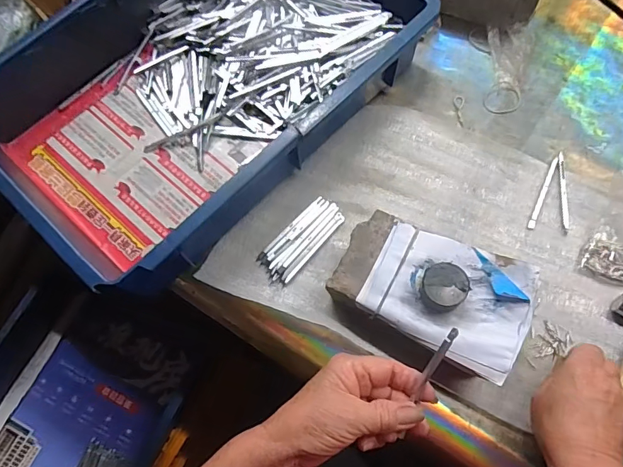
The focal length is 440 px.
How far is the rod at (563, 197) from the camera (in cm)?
44.9
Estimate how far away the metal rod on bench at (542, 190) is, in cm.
45.3
